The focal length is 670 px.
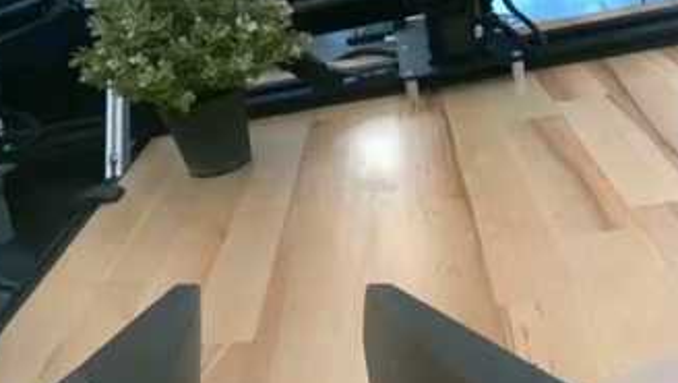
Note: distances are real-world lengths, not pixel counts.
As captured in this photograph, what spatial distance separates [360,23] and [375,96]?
347 millimetres

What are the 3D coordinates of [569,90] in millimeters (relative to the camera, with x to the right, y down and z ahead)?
(212, -95, 671)

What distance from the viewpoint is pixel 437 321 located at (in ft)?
0.303

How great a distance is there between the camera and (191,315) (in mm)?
89

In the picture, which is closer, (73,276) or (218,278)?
(218,278)

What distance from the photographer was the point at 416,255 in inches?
17.79

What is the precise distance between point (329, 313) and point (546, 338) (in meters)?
0.120

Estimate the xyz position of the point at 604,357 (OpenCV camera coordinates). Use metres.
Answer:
(0.124, 0.079, 0.343)

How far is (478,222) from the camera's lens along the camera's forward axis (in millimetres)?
478

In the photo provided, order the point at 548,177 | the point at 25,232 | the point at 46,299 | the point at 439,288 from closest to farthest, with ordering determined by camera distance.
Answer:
the point at 439,288
the point at 46,299
the point at 548,177
the point at 25,232

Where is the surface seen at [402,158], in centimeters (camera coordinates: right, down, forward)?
(5.2, -2.9, 59.8)

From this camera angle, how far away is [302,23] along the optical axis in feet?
3.493

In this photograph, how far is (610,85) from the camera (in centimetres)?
66.1

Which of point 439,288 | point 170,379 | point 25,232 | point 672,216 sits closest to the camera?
point 170,379

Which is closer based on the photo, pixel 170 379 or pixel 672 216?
pixel 170 379

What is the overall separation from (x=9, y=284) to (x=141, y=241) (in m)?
0.111

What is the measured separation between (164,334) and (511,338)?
308 mm

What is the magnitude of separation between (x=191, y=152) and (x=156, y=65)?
0.353 feet

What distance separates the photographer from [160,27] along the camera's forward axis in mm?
535

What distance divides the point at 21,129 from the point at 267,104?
0.344 m

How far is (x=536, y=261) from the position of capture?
423 mm

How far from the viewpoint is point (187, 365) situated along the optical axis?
0.272 feet

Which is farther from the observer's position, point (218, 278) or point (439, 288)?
point (218, 278)
